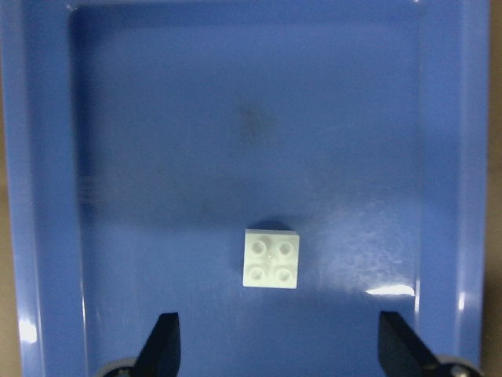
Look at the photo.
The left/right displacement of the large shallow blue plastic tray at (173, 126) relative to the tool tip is 6.7 cm to the left.
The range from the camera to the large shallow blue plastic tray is 25.1 cm.
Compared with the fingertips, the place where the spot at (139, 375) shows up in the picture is lower.
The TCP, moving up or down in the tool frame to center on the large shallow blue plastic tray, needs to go 9.2 cm up.
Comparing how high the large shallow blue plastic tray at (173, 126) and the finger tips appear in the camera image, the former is higher.
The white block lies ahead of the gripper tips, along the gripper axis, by 7.8 cm.
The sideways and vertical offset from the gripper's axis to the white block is 0.1 cm to the left and 0.9 cm up.
